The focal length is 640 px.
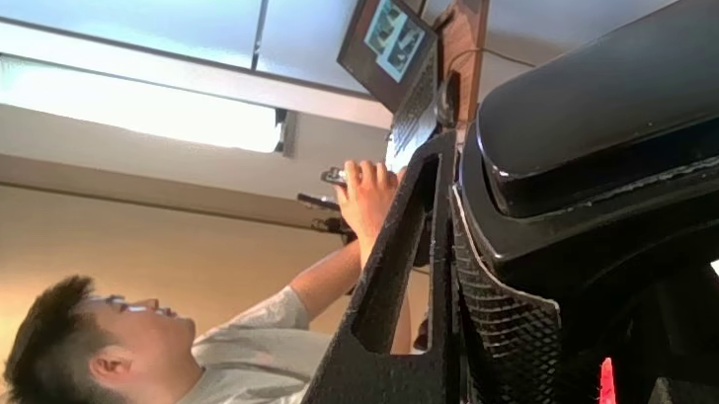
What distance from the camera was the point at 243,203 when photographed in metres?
3.58

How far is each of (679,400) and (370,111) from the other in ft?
6.11

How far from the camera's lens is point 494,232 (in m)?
0.09

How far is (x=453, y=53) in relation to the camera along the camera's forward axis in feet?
3.96

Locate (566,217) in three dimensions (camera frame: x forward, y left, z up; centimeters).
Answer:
(8.3, -2.7, -0.2)

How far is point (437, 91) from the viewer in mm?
1232

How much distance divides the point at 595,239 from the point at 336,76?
176.1 cm

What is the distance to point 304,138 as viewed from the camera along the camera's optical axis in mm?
4376

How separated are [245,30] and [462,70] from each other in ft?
2.41

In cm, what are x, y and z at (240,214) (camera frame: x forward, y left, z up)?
(353.0, 60.7, -6.4)

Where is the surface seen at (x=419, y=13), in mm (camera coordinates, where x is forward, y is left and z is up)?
(1361, -129, 404)

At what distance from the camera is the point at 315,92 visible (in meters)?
1.86

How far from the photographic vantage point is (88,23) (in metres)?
1.66

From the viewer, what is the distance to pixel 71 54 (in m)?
1.74

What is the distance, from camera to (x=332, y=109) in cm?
191.5
